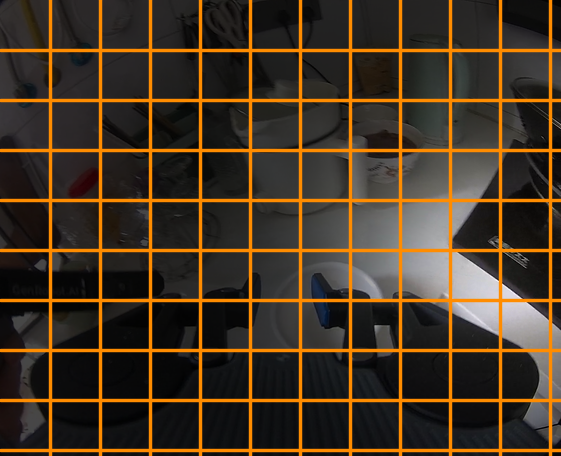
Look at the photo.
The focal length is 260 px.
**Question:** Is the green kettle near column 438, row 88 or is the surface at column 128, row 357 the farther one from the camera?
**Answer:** green kettle near column 438, row 88

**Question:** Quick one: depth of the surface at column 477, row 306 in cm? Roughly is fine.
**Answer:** 25

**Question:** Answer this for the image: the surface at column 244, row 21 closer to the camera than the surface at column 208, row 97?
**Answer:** Yes.

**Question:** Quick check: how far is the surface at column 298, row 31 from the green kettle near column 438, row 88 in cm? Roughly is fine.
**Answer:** 42

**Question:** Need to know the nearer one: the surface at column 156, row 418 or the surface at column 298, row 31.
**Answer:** surface at column 156, row 418

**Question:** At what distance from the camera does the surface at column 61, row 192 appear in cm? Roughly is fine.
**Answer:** 43

